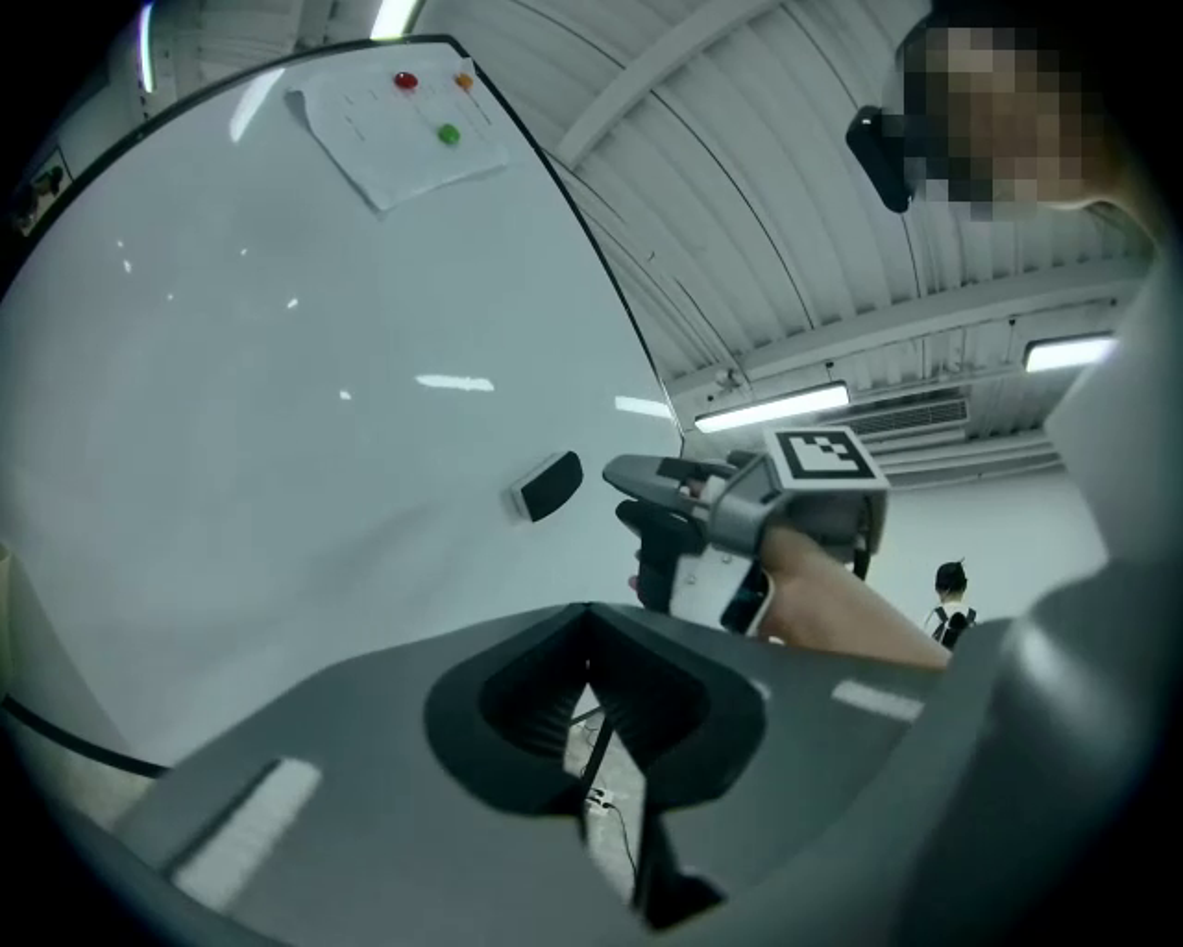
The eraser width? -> around 5.9 centimetres
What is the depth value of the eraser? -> around 34.6 centimetres
